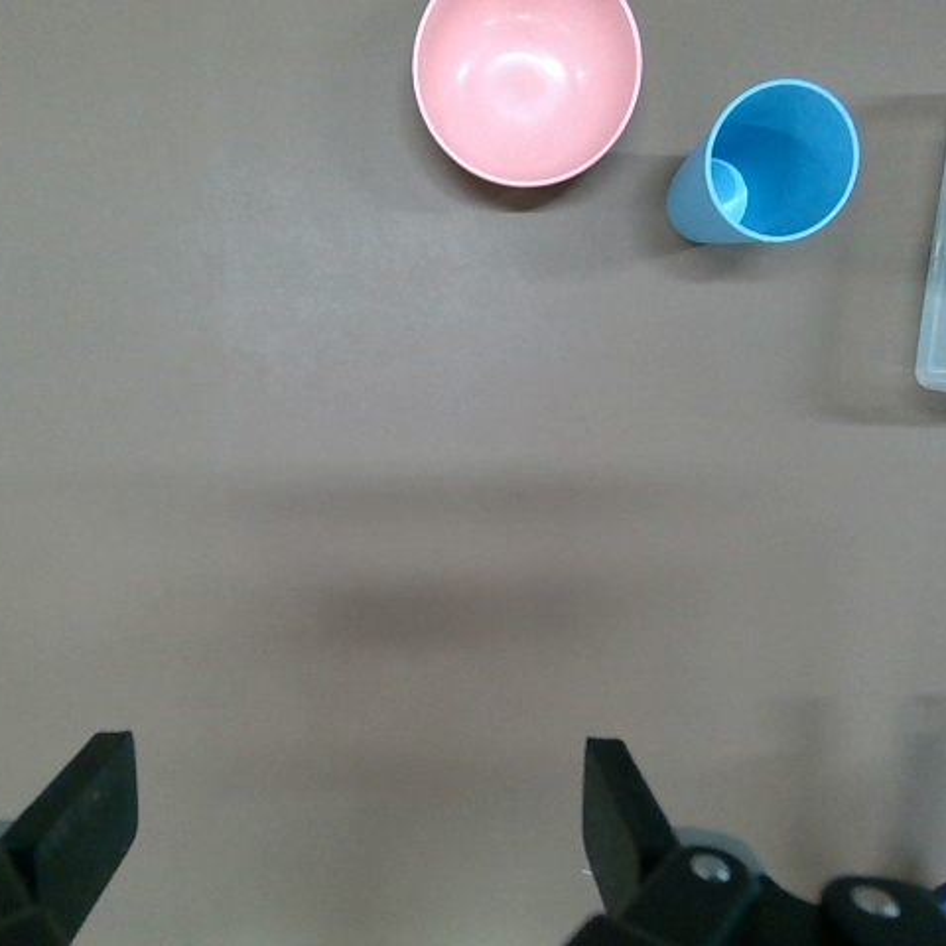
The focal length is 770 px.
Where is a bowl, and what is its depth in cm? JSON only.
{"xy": [527, 83], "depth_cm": 48.7}
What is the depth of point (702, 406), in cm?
53.3
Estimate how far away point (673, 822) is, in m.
0.58
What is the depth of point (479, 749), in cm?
57.1
